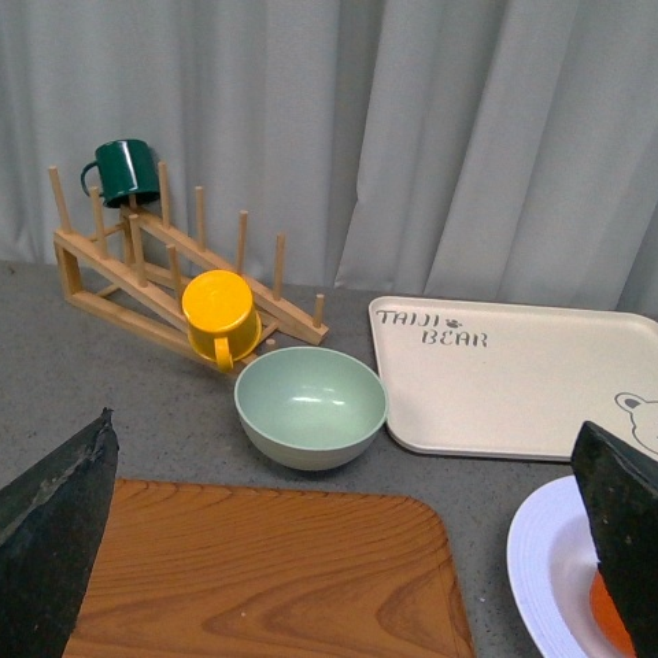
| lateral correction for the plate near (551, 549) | Right. |
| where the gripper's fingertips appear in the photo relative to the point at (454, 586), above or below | Above. |
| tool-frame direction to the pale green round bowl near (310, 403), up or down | Down. |
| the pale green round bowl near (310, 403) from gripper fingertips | 0.440 meters. |
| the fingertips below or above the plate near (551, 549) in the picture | Above. |
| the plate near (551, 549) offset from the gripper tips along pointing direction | 0.193 meters. |
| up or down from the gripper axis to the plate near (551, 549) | Down. |
